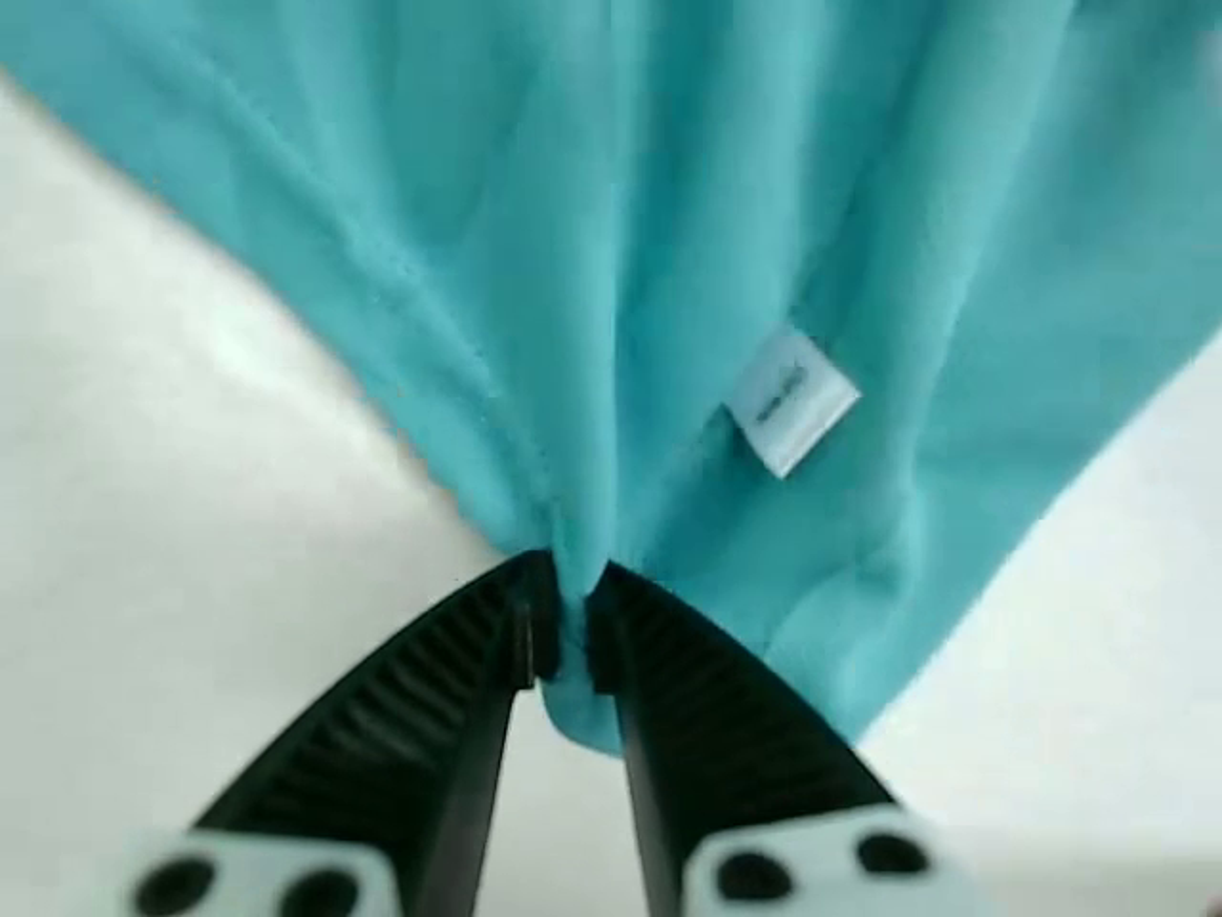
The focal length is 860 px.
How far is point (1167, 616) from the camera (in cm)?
14.3
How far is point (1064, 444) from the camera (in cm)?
13.2
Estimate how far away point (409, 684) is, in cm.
10.0
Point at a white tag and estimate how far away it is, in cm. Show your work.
Position in the image: (793, 402)
Edges: (745, 439), (826, 358)
Size in the image = sqrt((826 - 745)^2 + (439 - 358)^2) = 115 px
Physical size ≈ 1.7 cm
Depth = focal length * physical size / size in the image = 860 * 1.7 / 115 = 12.7 cm
